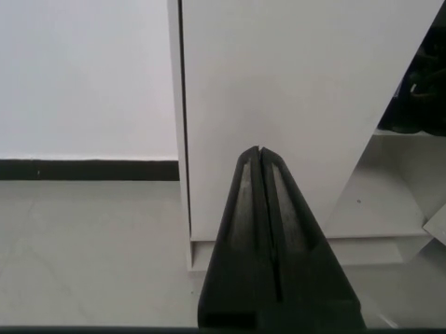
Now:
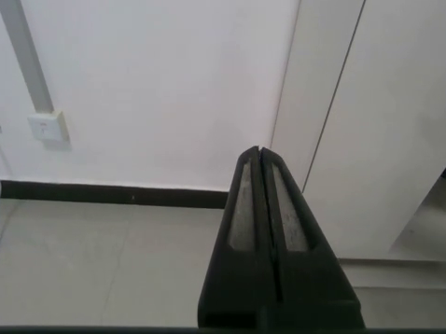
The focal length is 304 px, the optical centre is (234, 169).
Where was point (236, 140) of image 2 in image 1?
[139, 93]
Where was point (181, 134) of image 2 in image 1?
[66, 88]
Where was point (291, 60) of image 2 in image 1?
out of view
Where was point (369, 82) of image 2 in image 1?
out of view
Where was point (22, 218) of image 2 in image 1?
out of view
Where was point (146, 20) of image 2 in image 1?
out of view
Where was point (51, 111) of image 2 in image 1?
out of view
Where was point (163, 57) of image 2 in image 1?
out of view
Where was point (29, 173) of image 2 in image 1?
out of view
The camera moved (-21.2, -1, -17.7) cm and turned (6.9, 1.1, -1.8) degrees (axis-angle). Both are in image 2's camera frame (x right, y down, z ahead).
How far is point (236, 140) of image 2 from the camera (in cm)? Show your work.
In image 1: (139, 93)
Lens distortion: small
With the camera's turn undone = (139, 93) rotated by (-6.9, -1.1, 1.8) degrees = (137, 128)
Disparity in x = 137 - 236 = -99 px
Pixels from centre = 137 - 234 = -97 px
Depth = (focal length · move right - pixels from centre · move ahead) / disparity = (304 · (-21.2) - (-97) · (-17.7)) / (-99) = (-6444.8 - 1716.9) / (-99) = -8161.7 / (-99) = 82.4 cm
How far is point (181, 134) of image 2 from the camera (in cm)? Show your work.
In image 1: (66, 88)
Lens distortion: small
With the camera's turn undone = (66, 88) rotated by (-6.9, -1.1, 1.8) degrees = (65, 120)
Disparity in x = 65 - 181 = -116 px
Pixels from centre = 65 - 234 = -169 px
Depth = (focal length · move right - pixels from centre · move ahead) / disparity = (304 · (-21.2) - (-169) · (-17.7)) / (-116) = (-6444.8 - 2991.3) / (-116) = -9436.1 / (-116) = 81.3 cm
